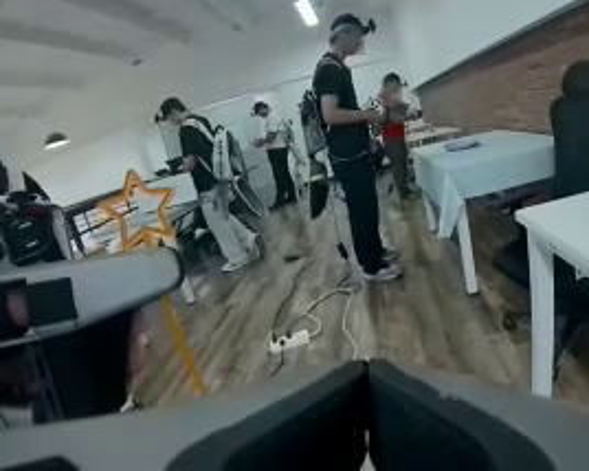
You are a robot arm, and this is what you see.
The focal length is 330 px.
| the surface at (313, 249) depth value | 3.15 metres |
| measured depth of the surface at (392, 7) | 4.63 metres |
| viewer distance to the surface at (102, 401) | 0.18 metres |
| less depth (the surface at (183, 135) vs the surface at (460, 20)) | the surface at (460, 20) |
